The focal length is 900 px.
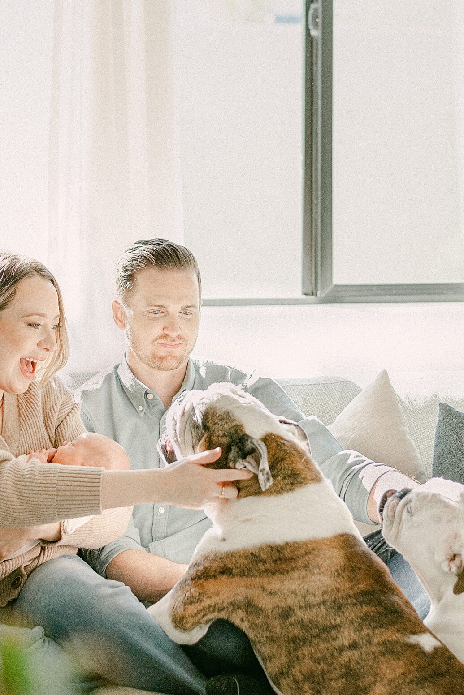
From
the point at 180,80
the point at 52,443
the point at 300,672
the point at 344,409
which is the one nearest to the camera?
the point at 300,672

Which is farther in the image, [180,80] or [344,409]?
[180,80]

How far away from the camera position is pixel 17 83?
3.18 meters

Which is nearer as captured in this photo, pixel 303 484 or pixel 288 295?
pixel 303 484

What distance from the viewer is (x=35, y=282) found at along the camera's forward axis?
6.81 ft

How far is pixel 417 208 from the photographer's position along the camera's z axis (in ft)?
12.1

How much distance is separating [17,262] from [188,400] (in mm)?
543

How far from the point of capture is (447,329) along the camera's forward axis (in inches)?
139

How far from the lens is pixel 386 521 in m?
1.79

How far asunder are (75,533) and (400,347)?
182cm

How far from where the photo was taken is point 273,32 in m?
3.52

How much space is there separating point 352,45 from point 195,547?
2.22m

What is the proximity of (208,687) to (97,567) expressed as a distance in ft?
1.82

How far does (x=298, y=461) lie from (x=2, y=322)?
0.75 meters

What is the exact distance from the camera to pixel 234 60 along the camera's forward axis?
11.5ft

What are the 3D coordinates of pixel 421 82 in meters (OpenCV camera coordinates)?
(0.78, -1.10, 3.62)

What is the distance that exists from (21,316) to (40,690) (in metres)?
1.63

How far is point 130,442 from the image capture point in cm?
244

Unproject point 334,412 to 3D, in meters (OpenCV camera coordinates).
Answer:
(0.32, 0.20, 2.78)

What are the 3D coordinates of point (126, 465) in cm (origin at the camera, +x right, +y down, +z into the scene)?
(-24, 27, 209)

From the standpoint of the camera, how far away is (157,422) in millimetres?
2451

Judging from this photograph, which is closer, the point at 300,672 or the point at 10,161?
the point at 300,672

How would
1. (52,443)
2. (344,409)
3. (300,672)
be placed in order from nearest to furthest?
(300,672)
(52,443)
(344,409)
